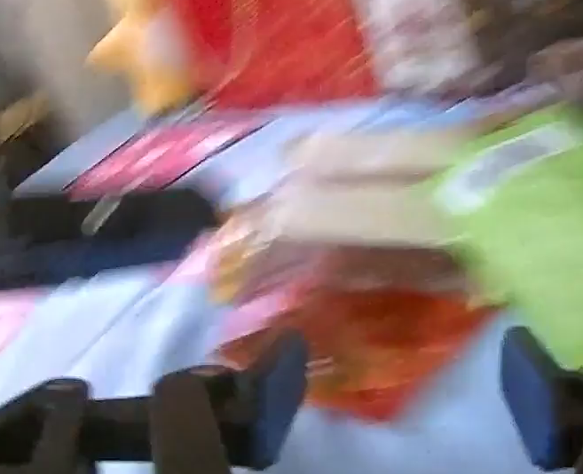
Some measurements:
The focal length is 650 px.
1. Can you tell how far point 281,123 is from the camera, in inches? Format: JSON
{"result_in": 20.2}
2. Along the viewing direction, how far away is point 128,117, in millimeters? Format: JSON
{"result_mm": 759}
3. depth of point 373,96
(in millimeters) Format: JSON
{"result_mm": 487}
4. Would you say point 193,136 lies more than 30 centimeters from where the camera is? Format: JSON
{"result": true}
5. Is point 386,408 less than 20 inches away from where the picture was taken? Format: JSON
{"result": true}
